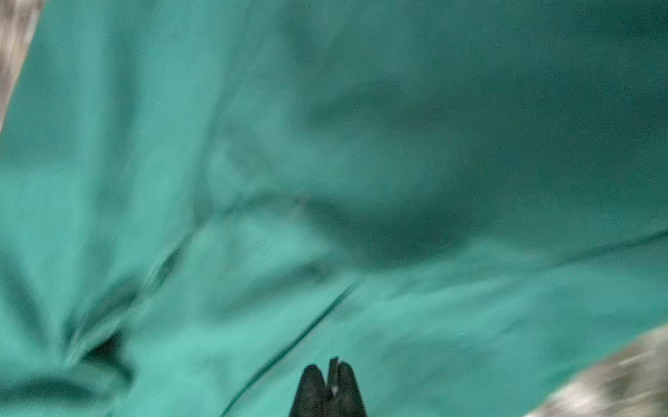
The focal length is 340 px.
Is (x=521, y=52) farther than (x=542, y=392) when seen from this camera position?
No

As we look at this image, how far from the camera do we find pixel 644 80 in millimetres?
119

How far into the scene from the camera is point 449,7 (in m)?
0.123

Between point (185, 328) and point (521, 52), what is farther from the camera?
point (185, 328)

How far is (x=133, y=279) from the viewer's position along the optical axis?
17.6 cm

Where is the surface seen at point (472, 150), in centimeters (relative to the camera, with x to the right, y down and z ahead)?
(5.4, -2.2, 13.5)

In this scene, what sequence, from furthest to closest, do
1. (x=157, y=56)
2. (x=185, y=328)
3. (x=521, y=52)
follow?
(x=185, y=328) → (x=157, y=56) → (x=521, y=52)

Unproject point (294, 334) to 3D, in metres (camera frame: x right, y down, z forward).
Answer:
(-0.019, 0.055, 0.167)

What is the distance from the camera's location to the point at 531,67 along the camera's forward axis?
0.124 m

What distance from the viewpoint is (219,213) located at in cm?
15.7

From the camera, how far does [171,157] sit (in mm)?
155

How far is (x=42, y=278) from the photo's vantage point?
7.57 inches

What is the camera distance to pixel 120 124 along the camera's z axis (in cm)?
15.8

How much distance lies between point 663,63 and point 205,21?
0.172m

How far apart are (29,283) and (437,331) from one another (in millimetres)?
227

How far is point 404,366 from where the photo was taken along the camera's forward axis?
164mm

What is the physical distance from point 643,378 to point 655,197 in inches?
2.79

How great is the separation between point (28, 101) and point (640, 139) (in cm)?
27.5

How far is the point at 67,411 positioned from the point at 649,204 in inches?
12.35

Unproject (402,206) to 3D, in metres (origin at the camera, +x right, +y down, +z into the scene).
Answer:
(0.028, -0.001, 0.145)

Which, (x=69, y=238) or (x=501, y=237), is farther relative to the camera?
(x=69, y=238)

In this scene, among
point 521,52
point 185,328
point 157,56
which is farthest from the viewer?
point 185,328

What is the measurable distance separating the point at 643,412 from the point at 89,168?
0.887 feet
